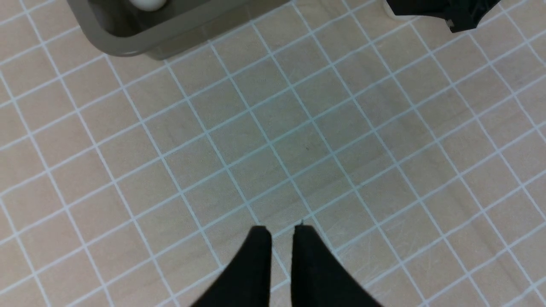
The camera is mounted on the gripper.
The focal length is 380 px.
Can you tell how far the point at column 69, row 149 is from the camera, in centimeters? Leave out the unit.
36.2
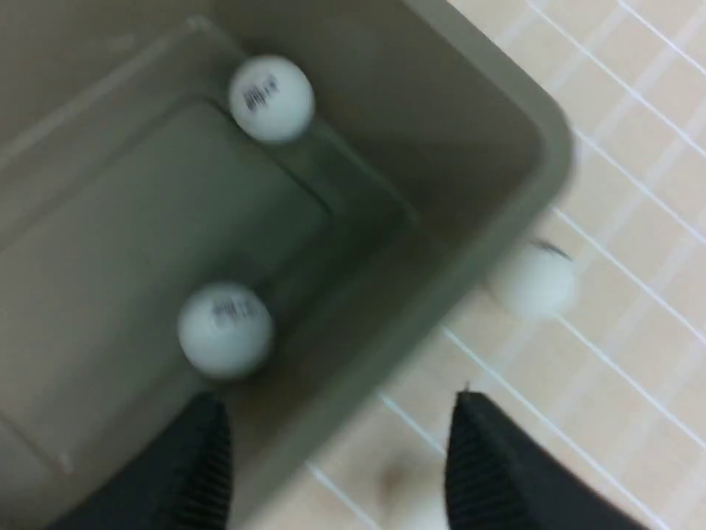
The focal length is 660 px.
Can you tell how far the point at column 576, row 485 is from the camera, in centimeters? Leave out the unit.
8.5
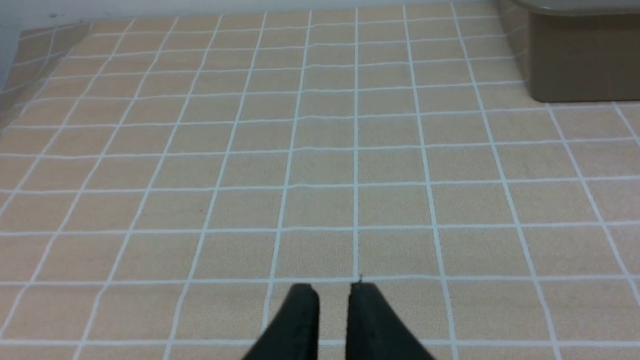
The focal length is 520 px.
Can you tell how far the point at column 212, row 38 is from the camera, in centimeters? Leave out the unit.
52.5
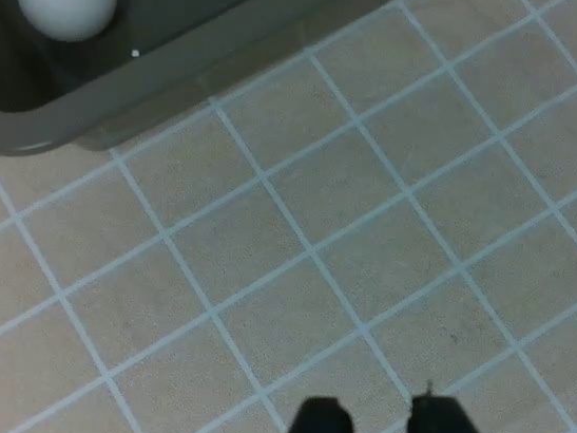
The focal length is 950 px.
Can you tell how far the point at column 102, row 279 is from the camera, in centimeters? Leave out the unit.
39.7
